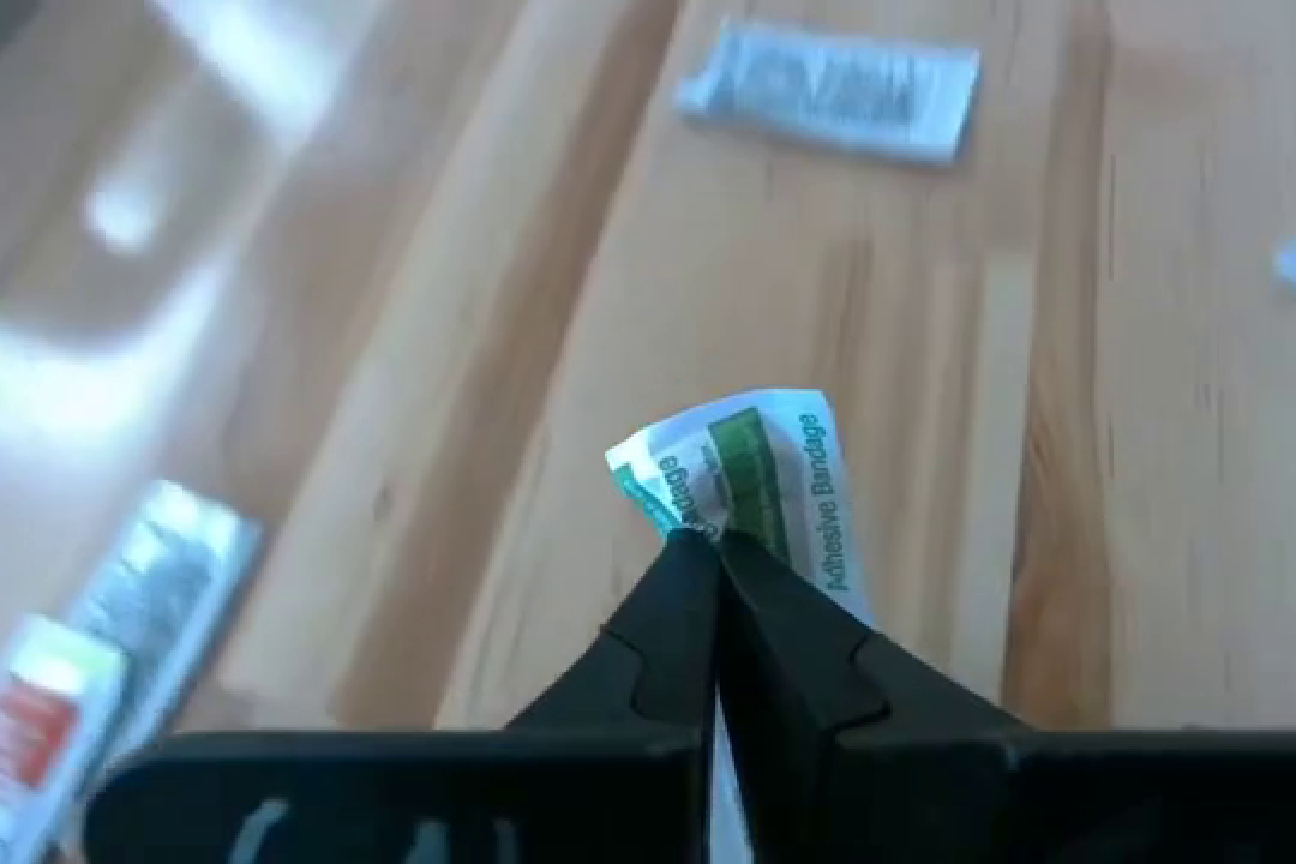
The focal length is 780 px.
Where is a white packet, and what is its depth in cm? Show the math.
Location: (860, 94)
Edges: (697, 74), (971, 108)
Apparent size = sqrt((971 - 697)^2 + (108 - 74)^2) = 276 px
Real size: about 6.3 cm
Distance from the camera = focal length * real size / apparent size = 780 * 6.3 / 276 = 17.8 cm
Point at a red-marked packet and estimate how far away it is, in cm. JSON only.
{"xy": [10, 764], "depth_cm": 14.0}
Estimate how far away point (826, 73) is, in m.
0.18
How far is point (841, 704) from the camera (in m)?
0.06
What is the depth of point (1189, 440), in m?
0.13
